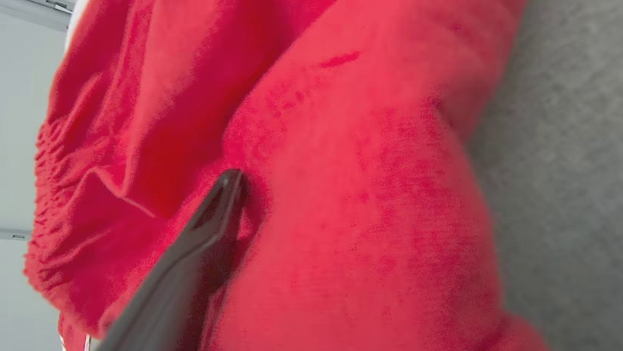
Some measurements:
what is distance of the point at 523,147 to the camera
3.0 in

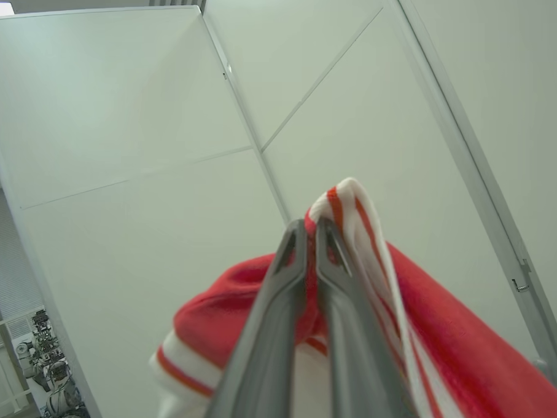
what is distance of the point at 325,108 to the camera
33.0 in

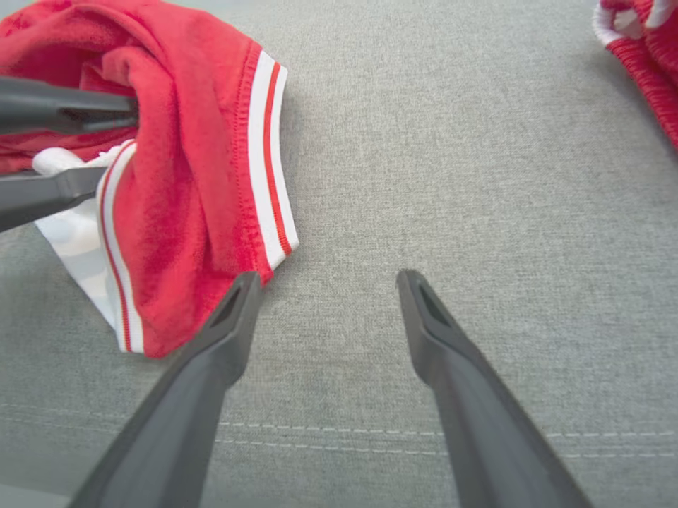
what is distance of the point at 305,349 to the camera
5.6 in

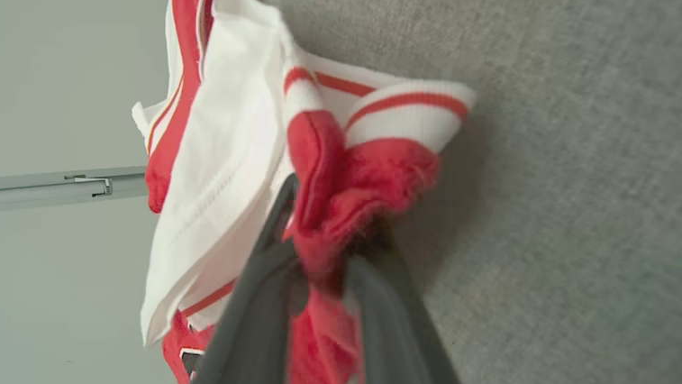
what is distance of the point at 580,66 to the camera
3.2 in

